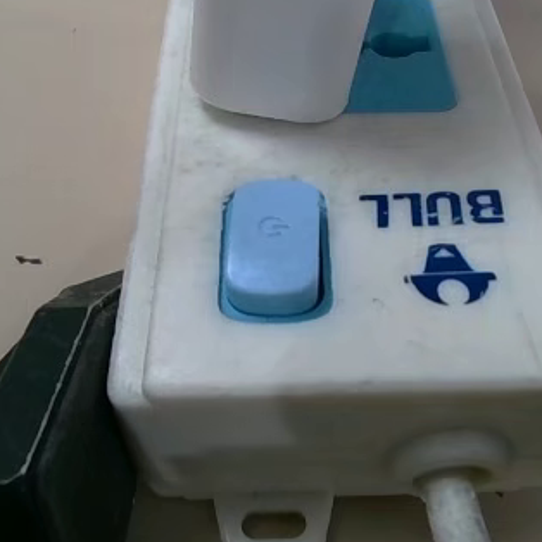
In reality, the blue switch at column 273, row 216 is 1.1 cm wide.
